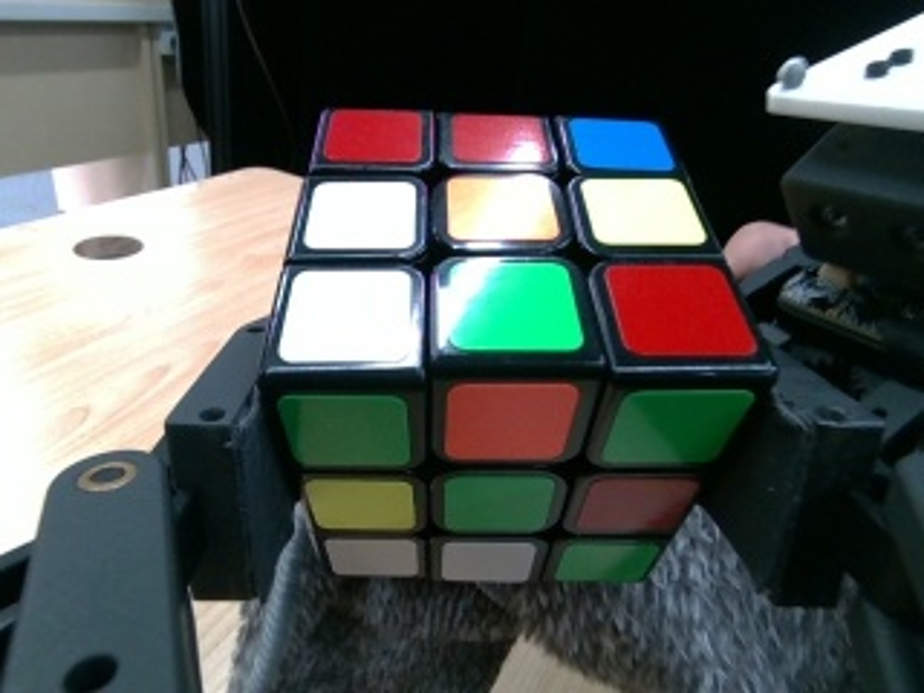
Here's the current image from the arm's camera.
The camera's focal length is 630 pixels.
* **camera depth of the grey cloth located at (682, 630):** 12.6 cm
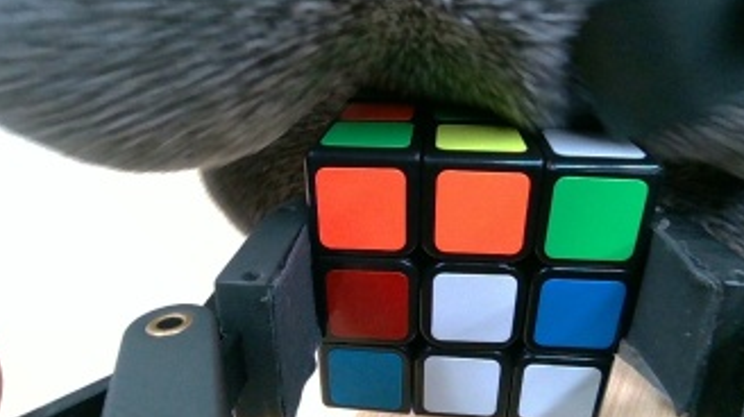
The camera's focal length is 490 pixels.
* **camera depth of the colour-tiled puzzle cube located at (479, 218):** 8.2 cm
